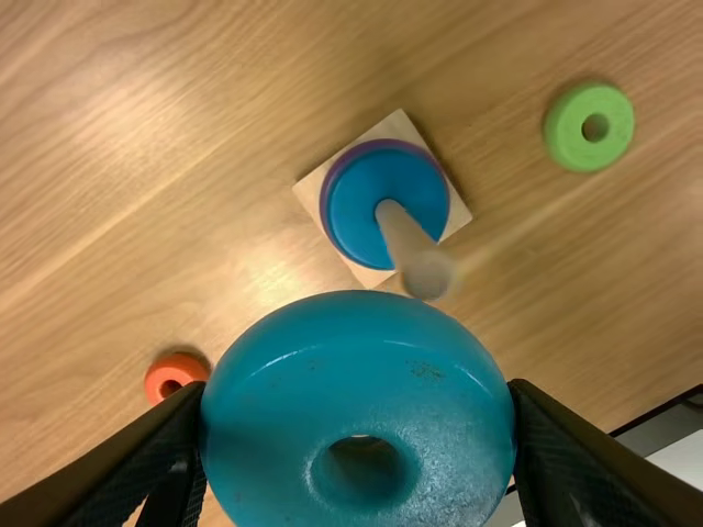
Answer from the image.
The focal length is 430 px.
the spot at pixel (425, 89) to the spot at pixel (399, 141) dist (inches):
2.0
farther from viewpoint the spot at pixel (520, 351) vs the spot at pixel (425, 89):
spot at pixel (520, 351)
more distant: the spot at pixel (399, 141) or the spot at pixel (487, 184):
spot at pixel (487, 184)
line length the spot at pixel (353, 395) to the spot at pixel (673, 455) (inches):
15.9
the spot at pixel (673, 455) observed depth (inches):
13.7
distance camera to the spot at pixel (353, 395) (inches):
2.8
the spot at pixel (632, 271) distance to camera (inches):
12.0
